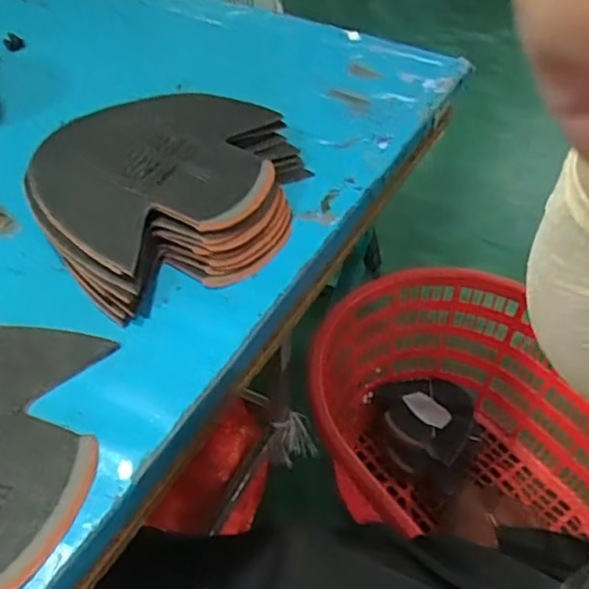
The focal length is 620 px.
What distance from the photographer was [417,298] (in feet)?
3.568

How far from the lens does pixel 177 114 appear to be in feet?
1.598

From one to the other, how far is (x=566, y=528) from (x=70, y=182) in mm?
1028

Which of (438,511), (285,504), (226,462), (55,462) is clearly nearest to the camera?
(55,462)

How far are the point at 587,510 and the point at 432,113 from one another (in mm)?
844

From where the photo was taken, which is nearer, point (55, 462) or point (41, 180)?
point (55, 462)

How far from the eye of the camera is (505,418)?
4.019ft

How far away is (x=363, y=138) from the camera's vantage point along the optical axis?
1.793ft

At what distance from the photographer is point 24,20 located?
0.682m

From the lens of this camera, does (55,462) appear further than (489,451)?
No

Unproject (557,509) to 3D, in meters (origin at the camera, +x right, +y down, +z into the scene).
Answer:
(0.466, 0.381, 1.108)

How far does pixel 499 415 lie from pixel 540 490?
15.6 centimetres

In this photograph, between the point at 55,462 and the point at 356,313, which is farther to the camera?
the point at 356,313

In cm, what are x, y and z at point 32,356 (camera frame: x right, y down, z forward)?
(-15.4, 3.7, 36.6)

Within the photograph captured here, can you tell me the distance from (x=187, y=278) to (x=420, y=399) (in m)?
0.862

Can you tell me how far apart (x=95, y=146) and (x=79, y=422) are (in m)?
0.218

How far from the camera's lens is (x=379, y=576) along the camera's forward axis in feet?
1.230

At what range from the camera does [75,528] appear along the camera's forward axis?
0.982ft

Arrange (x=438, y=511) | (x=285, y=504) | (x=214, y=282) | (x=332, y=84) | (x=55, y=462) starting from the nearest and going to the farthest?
(x=55, y=462)
(x=214, y=282)
(x=332, y=84)
(x=438, y=511)
(x=285, y=504)

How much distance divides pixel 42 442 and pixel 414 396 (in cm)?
94.1

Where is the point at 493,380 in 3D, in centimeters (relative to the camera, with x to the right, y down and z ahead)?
(38.9, 16.8, 122.1)

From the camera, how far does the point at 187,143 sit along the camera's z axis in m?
0.463

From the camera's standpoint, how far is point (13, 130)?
0.550 metres
